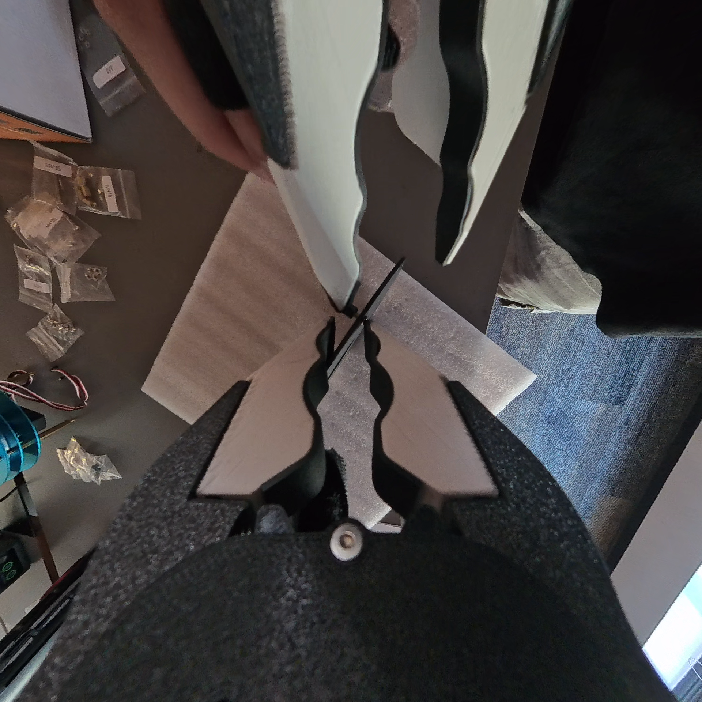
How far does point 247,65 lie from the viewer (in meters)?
0.060

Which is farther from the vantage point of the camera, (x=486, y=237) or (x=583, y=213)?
(x=583, y=213)

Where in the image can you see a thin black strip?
(374, 299)

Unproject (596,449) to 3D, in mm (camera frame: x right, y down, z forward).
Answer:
(1186, 478, 1423)

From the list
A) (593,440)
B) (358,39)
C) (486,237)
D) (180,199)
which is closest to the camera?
(358,39)

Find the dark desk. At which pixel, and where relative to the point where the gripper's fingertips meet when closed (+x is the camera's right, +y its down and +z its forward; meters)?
(182, 189), offset (-0.150, -0.130, 0.110)

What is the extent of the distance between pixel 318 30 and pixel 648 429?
193.4 centimetres

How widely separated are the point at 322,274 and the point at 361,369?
18.8 cm

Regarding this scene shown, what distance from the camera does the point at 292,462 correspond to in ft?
0.227

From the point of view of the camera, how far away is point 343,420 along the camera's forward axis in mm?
312

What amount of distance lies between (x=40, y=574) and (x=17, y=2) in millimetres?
759

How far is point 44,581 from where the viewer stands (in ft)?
1.680

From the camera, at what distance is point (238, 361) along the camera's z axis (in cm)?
30.8

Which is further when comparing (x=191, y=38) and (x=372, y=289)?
(x=372, y=289)

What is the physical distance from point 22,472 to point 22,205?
0.381m

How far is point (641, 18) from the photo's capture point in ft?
0.622

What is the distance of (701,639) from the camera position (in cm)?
129.2

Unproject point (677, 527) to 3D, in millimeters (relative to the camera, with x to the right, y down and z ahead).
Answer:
(1412, 764, 1275)

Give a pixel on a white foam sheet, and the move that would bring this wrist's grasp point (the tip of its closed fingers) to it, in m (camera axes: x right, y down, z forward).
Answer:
(247, 285), offset (-0.099, -0.048, 0.128)

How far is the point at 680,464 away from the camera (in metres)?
1.291
